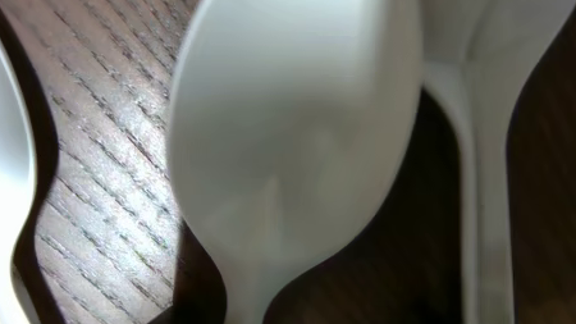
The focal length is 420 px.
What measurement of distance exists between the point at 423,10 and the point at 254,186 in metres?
0.041

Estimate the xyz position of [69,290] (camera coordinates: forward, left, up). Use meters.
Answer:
(0.090, 0.048, -0.028)

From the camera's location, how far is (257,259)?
3.28 inches

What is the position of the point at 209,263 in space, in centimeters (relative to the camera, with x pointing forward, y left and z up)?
(8.7, 1.7, -2.1)

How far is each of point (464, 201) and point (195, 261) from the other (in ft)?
0.184

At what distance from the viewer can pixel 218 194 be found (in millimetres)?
78

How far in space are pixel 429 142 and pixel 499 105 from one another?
14 mm

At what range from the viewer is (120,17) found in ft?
0.227

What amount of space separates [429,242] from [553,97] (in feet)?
0.116

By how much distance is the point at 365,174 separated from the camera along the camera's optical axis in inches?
2.93

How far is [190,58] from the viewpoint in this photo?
0.069 meters

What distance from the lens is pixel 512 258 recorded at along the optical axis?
86mm

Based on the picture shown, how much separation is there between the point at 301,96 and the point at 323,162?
12 mm

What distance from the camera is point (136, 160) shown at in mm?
78

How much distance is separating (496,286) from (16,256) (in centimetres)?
10.3

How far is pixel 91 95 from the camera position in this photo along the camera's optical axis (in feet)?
0.243

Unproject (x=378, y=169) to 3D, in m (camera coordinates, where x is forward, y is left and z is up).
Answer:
(0.074, -0.016, -0.001)

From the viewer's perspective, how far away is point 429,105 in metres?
0.074
